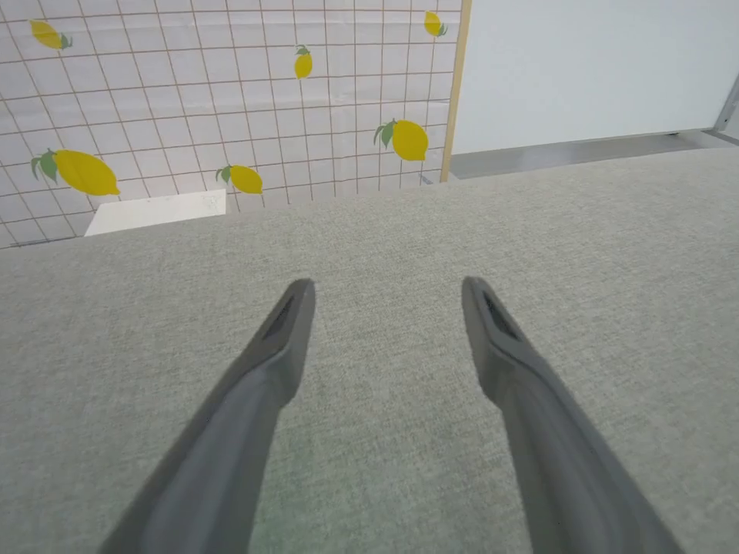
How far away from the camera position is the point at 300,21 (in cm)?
57.7

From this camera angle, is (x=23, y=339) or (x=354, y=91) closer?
(x=23, y=339)

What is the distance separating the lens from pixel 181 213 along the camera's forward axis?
647mm

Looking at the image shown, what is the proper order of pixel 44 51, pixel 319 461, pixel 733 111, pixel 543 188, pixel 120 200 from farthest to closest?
pixel 733 111
pixel 120 200
pixel 44 51
pixel 543 188
pixel 319 461

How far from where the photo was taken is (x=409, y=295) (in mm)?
182

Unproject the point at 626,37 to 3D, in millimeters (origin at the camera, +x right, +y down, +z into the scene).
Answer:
(680, -636, 940)

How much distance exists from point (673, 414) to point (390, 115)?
68.9cm

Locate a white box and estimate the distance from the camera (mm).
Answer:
[153,211], 656 mm

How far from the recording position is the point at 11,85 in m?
0.517

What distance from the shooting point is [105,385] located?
143mm

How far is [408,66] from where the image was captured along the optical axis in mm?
667

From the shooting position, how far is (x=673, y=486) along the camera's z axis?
0.115 metres

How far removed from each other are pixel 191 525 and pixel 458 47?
2.595 ft

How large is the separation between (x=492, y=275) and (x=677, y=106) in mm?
1436

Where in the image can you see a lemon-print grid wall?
[153, 101]

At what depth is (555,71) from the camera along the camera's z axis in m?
0.946

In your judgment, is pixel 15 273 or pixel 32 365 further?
pixel 15 273

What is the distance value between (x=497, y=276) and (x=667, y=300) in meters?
0.082

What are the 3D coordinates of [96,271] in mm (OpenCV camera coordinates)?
(-147, -3, 201)
